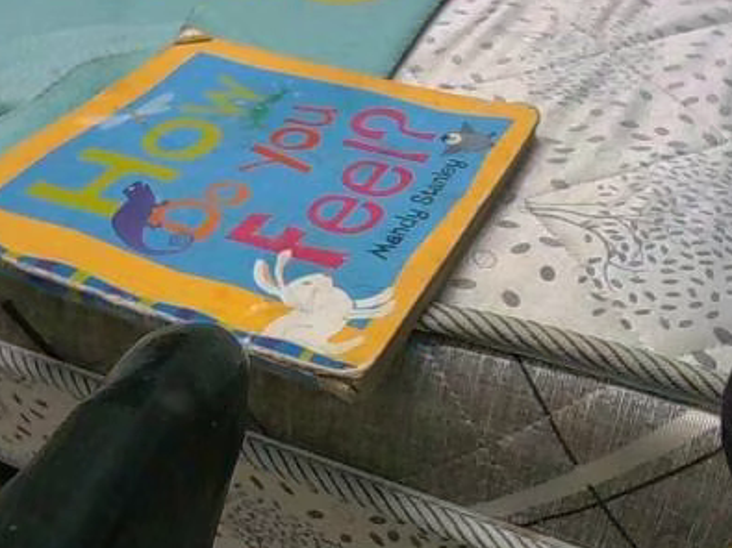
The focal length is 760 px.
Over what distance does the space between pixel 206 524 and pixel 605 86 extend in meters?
0.314

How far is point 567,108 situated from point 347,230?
0.441 ft

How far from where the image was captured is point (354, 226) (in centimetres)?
26.4

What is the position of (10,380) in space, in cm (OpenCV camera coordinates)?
(-14.9, 4.6, 32.8)

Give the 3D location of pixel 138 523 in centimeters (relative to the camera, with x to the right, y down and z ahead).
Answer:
(-2.0, 2.2, 6.5)

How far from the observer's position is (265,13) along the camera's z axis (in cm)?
42.3

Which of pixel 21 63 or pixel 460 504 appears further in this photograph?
pixel 21 63

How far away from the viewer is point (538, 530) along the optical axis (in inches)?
9.32

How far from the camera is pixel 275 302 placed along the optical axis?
237 mm

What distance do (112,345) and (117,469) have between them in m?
0.232

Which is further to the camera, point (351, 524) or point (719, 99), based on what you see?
point (719, 99)

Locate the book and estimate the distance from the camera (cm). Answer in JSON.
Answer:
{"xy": [239, 204], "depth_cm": 27.7}

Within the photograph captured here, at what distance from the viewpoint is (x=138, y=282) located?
24.9 centimetres

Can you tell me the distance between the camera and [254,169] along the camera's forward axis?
294mm

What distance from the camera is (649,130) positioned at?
31.6 cm

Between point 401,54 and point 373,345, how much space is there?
0.208 metres

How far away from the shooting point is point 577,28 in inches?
15.51

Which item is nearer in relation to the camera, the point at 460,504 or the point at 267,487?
the point at 460,504
